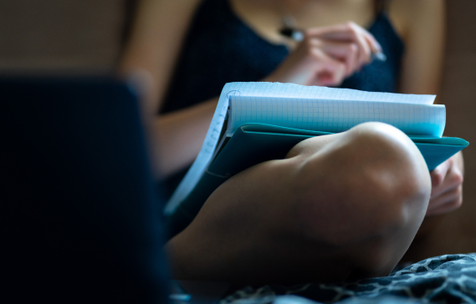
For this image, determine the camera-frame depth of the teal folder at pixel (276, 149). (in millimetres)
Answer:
499 mm
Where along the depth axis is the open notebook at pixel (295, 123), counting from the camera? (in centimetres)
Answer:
50.9 cm
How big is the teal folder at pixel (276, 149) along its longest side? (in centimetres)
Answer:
29.9 cm
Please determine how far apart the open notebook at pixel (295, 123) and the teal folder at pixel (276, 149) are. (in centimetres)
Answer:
3.4 cm
